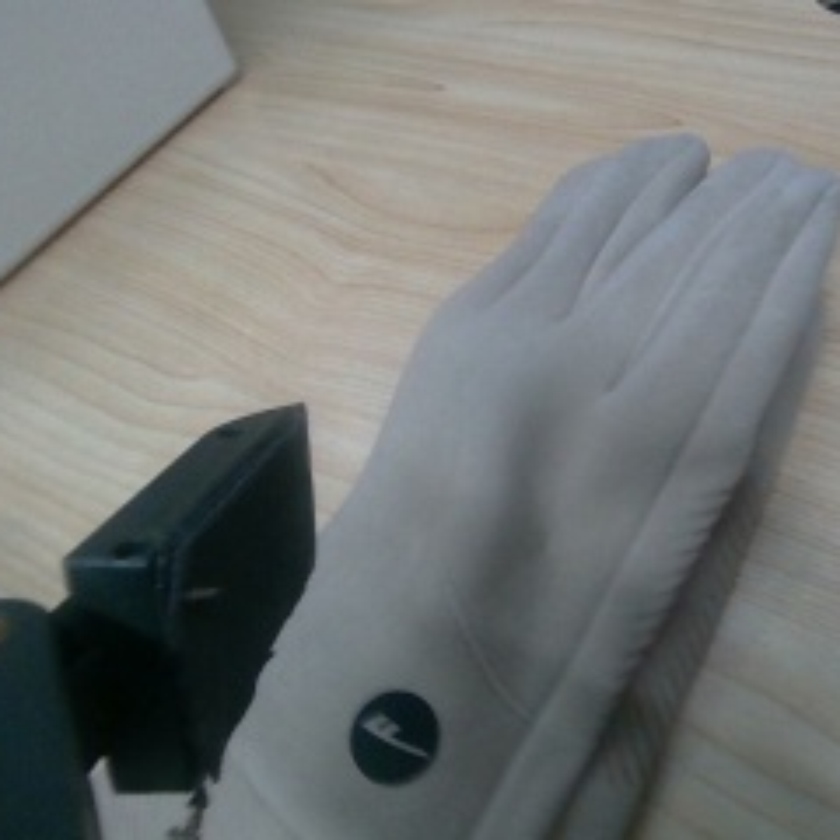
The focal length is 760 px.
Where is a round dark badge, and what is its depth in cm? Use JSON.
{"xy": [393, 729], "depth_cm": 14.2}
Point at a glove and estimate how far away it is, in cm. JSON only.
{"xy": [512, 544], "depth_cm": 16.2}
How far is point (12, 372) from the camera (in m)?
0.244
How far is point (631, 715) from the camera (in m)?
0.152
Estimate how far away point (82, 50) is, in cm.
27.1
